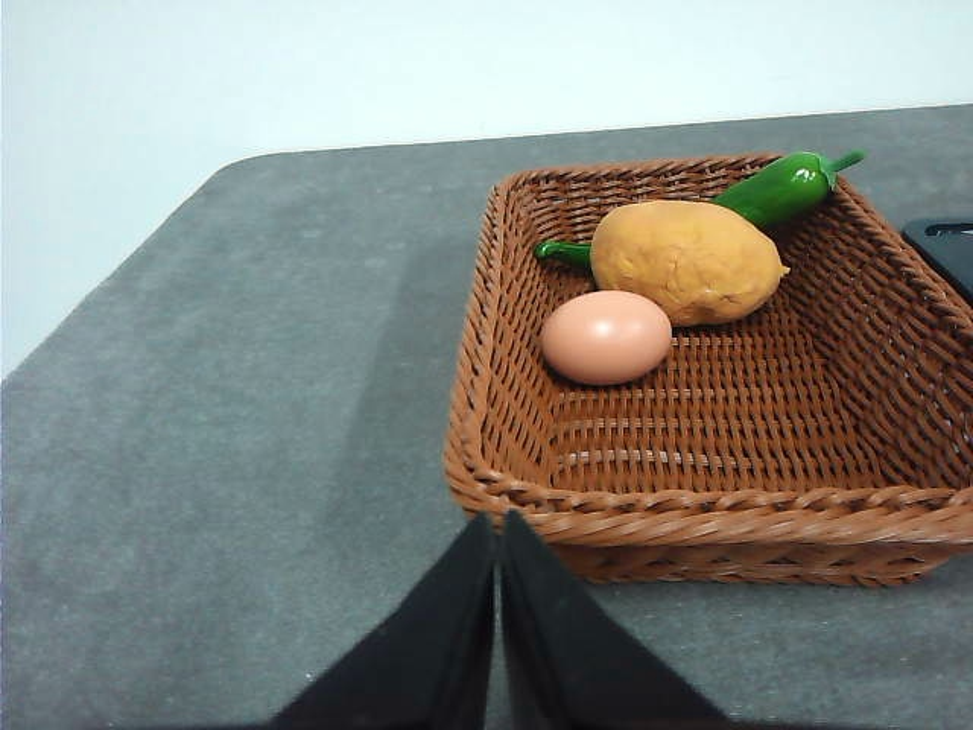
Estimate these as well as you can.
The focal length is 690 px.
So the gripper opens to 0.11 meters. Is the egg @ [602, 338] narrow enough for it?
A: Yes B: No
A
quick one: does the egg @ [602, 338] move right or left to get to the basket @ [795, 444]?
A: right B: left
A
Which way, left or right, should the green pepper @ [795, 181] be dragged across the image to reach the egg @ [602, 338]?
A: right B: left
B
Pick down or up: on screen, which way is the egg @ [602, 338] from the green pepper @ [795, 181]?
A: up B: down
B
